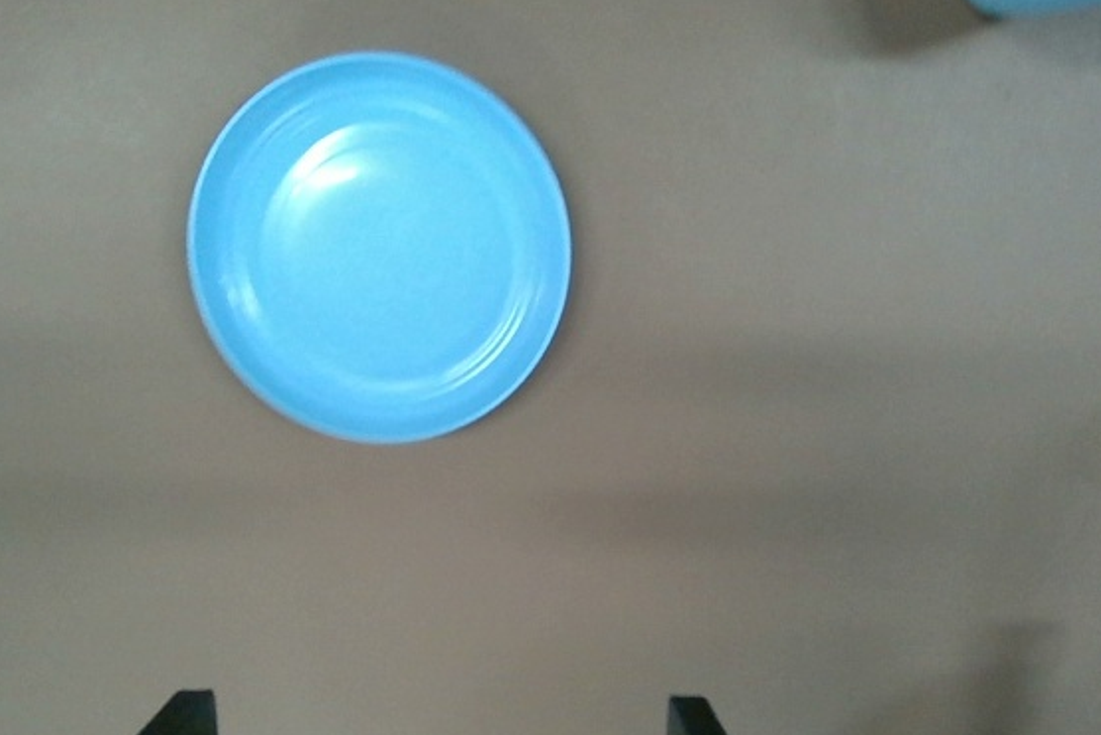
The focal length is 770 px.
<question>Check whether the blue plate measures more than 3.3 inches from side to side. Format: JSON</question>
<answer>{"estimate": true}</answer>
